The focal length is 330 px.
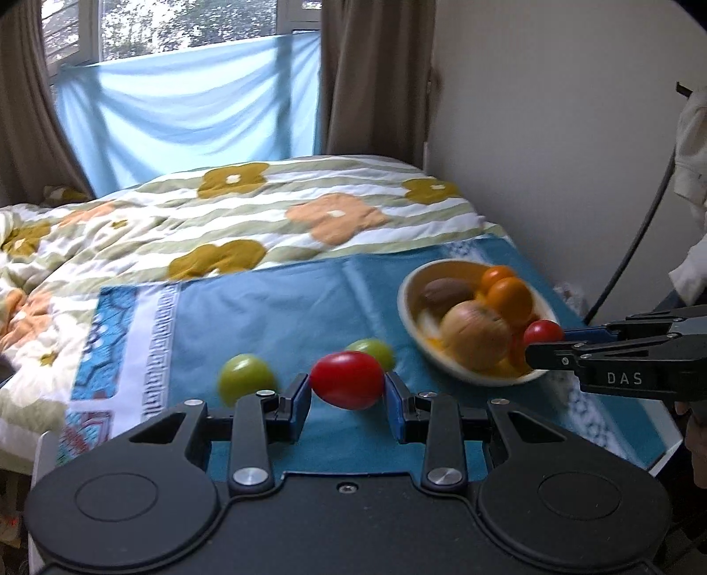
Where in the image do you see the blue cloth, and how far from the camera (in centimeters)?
[274,309], 39.1 centimeters

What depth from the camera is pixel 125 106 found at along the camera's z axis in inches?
41.95

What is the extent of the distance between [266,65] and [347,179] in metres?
0.775

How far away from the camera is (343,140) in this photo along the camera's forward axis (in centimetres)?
143.6

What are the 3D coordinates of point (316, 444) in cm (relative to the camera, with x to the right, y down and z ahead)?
(-2.8, 12.0, 27.0)

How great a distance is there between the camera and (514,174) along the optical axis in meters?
1.010

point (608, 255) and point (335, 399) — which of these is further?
point (608, 255)

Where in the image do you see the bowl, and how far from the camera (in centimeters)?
(408, 304), 37.1 centimeters

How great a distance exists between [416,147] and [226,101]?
95.7cm

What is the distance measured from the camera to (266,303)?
1.308 ft

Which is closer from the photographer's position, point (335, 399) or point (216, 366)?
point (335, 399)

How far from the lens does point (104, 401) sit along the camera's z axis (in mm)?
271

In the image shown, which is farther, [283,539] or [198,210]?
[198,210]

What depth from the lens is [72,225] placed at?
82.9cm

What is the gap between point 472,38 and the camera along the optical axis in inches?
36.27

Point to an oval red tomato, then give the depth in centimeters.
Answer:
[347,379], 14.1 centimeters

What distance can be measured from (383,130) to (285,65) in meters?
0.589

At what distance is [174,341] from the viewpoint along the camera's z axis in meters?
0.343

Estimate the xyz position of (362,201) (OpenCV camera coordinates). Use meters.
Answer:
(0.046, -0.340, 1.030)

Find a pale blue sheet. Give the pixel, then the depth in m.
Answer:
[190, 102], 1.198 m

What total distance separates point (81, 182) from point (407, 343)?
1.733 meters
